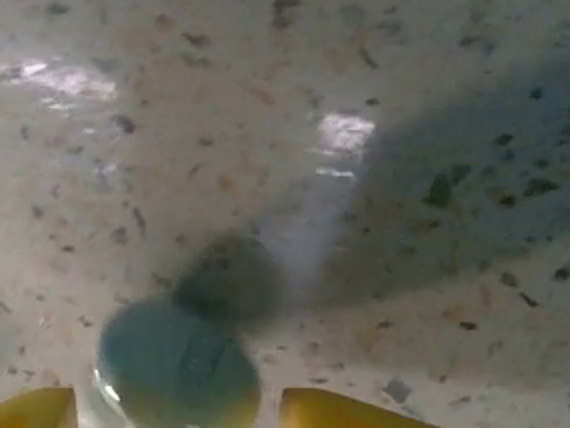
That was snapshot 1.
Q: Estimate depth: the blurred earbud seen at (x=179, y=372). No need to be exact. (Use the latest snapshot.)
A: around 0.09 metres
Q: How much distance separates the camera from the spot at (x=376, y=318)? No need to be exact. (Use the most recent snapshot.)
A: around 0.10 metres
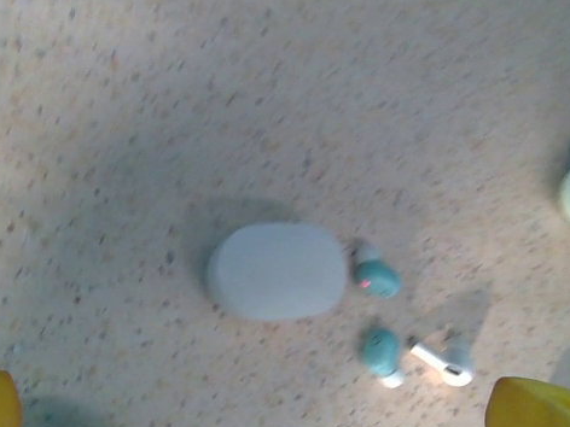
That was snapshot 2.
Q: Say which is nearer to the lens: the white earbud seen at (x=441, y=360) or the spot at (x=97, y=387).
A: the spot at (x=97, y=387)
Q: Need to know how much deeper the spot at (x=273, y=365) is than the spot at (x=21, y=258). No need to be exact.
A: around 0.03 metres
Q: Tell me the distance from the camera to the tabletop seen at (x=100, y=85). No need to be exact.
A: around 0.21 metres
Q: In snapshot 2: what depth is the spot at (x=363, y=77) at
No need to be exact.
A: around 0.27 metres
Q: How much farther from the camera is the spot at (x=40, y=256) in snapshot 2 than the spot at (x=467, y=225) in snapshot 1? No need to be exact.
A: 0.09 metres
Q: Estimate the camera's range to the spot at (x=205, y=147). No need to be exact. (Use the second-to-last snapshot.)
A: around 0.09 metres
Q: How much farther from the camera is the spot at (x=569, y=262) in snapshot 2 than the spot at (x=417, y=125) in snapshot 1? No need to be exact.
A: 0.22 metres
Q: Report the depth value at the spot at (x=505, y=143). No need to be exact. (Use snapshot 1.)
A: around 0.08 metres
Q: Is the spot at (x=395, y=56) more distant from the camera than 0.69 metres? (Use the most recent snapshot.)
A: no
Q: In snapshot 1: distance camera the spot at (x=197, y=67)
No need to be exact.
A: around 0.08 metres
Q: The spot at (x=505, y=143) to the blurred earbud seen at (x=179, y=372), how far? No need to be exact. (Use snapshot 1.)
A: around 0.04 metres
